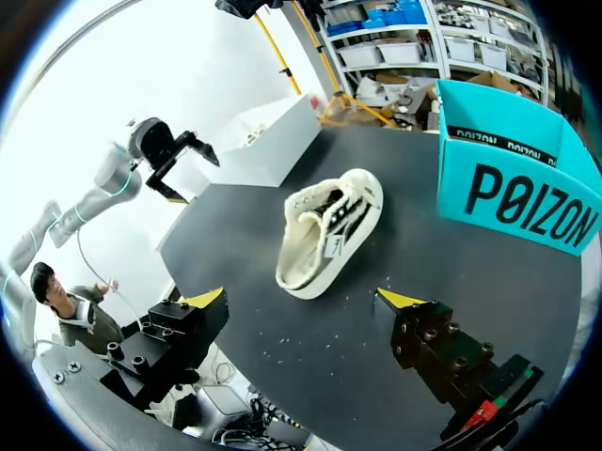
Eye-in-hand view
Q: Suppose the lens is sharp at the distance of the shoe. Is the shoebox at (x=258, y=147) blurry from being behind the focus or in front of the focus?
A: behind the focus
Q: If a horizontal line sweeps up the photo from its bottom edge, which would it touch first, the shoe or the shoebox?
A: the shoe
Q: Does the shoebox fail to be farther from the lens than the shoe?
A: no
